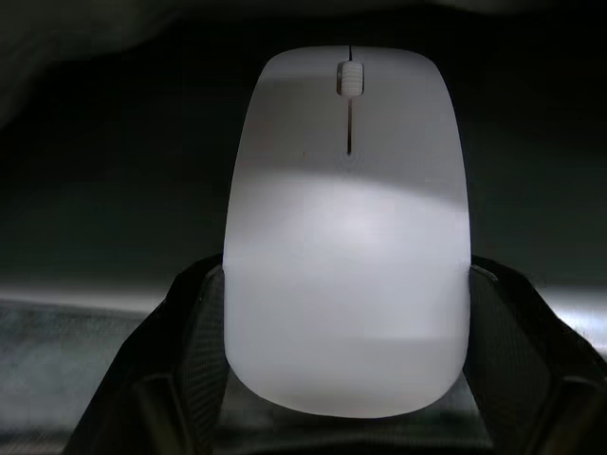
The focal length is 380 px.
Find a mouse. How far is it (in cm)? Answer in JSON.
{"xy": [346, 242], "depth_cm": 7.6}
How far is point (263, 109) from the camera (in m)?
0.092
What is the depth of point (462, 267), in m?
0.076
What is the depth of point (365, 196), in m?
0.078
